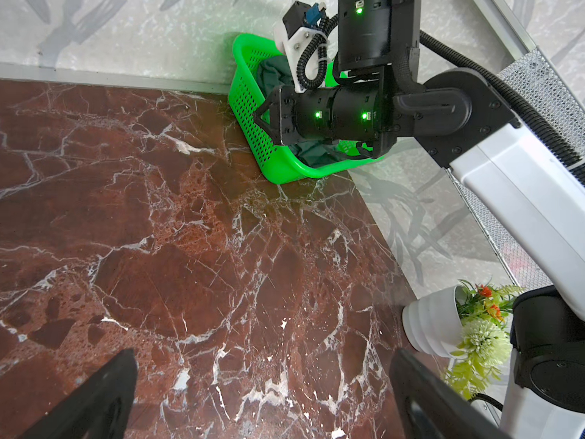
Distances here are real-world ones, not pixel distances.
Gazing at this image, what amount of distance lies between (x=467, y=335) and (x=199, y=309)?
0.44 m

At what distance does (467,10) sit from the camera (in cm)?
53.3

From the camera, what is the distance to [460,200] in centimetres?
62.9

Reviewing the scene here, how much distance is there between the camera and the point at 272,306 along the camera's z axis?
1.237 feet

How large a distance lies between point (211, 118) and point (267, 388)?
15.82 inches

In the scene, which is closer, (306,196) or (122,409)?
(122,409)

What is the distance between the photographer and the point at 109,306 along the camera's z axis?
0.793ft

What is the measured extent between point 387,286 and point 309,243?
0.794ft

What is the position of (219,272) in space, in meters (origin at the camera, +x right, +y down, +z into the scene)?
(-0.101, 0.068, 0.340)

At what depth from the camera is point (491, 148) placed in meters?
0.23

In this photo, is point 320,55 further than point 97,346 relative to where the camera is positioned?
Yes

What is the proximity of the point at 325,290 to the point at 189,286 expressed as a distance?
0.25 meters

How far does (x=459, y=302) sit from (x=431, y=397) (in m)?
0.54

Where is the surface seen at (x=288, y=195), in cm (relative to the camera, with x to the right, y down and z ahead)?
(-1.1, -4.4, 49.7)

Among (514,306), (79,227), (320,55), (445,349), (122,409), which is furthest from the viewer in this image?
(445,349)

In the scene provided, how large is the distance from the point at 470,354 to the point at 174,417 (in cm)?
45.9

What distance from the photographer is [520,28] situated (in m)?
0.48

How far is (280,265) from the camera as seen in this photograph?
1.366 feet

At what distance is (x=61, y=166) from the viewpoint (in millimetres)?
256

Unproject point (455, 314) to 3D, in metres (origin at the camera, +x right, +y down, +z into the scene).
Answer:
(0.290, 0.160, 0.499)

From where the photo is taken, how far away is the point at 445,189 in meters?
0.64

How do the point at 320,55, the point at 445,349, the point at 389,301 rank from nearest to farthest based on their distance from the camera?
the point at 320,55 → the point at 445,349 → the point at 389,301

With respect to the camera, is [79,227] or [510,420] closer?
[79,227]
